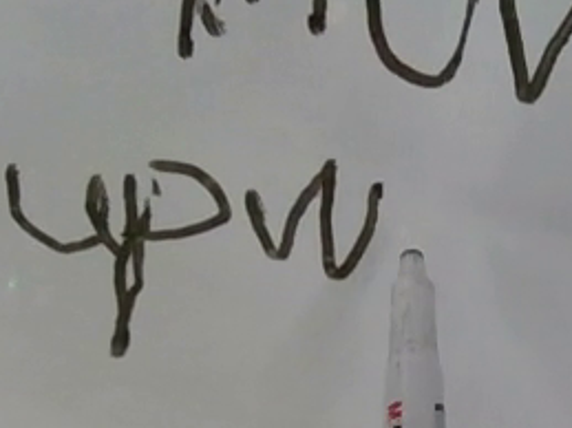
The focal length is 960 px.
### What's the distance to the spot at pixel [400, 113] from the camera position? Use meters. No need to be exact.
Approximately 0.19 metres.

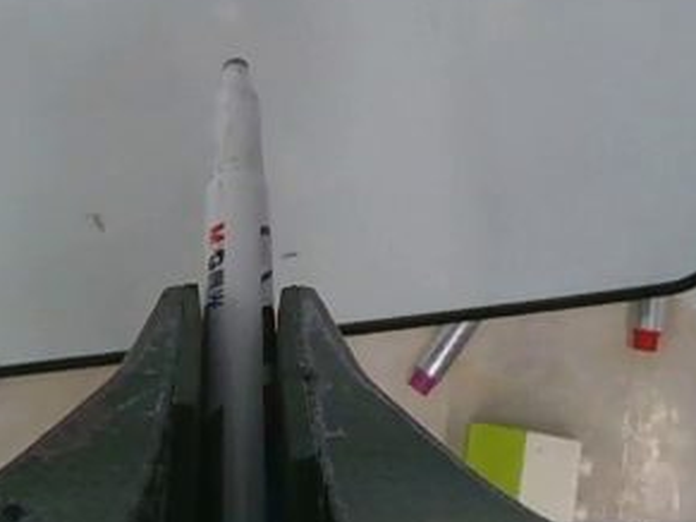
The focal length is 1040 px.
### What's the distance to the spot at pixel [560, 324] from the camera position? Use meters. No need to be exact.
Approximately 0.40 metres.

